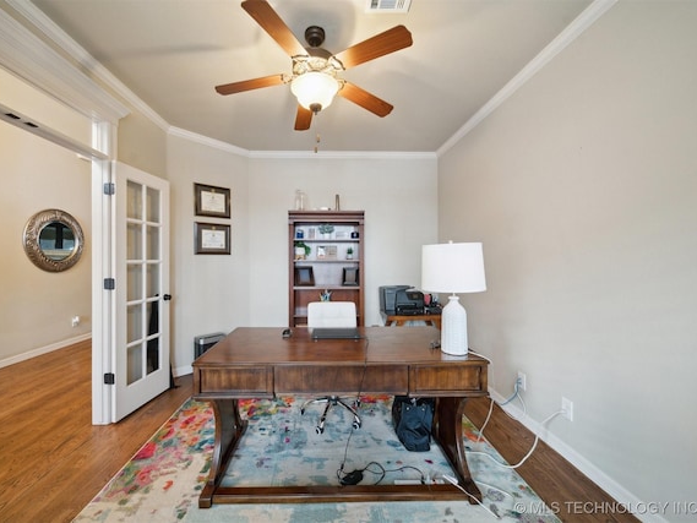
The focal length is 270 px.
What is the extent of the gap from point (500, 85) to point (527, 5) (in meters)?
0.69

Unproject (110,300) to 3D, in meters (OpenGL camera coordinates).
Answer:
(-1.80, -0.30, -2.05)

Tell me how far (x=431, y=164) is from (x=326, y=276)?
6.48 feet

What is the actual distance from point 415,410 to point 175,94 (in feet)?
10.0

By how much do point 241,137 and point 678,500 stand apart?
157 inches

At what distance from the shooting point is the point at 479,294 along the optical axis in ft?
8.62

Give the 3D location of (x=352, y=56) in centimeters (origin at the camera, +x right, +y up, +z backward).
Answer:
(2, 105, -140)

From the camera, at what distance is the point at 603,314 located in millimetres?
1482

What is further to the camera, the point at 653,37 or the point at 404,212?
the point at 404,212

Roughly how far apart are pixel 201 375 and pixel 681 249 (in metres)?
2.20

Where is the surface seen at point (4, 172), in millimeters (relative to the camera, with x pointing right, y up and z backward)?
(-3919, 1018, -3081)

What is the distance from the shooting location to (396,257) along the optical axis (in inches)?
139

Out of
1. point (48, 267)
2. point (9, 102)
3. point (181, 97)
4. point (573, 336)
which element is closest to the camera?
point (573, 336)

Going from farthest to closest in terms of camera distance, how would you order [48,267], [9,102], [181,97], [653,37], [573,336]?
[48,267] → [9,102] → [181,97] → [573,336] → [653,37]

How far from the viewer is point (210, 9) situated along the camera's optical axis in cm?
150

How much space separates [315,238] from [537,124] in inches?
93.5

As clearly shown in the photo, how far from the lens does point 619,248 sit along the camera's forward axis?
1.40 metres

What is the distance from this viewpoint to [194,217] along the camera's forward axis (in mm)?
2972

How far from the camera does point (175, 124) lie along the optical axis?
2.75 m

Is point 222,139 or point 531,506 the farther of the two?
point 222,139

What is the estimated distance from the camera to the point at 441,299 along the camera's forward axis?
3.46 metres

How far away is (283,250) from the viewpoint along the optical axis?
3.47 meters

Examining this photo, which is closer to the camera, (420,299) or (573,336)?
(573,336)
